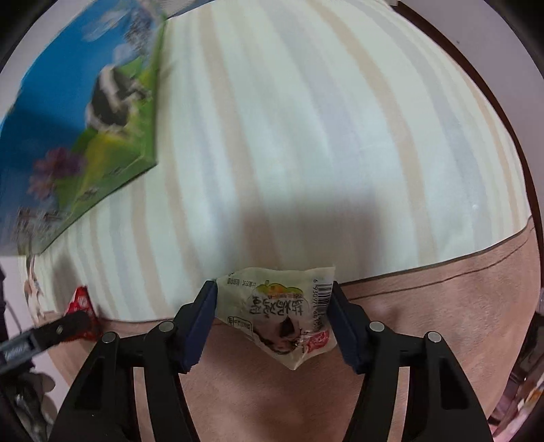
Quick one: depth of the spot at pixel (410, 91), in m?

0.11 meters

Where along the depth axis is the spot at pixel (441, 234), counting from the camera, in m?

0.10 meters

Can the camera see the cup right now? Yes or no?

No

